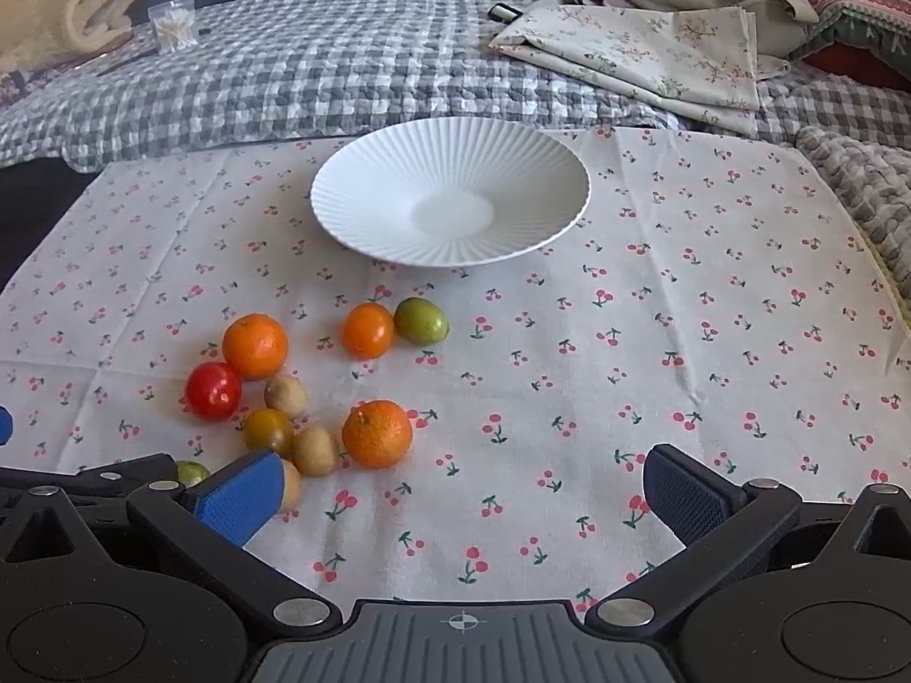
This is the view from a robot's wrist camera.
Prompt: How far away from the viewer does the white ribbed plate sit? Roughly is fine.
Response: 460 mm

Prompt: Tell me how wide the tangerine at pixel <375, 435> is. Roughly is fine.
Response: 37 mm

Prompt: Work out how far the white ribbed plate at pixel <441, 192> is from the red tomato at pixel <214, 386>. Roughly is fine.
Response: 251 mm

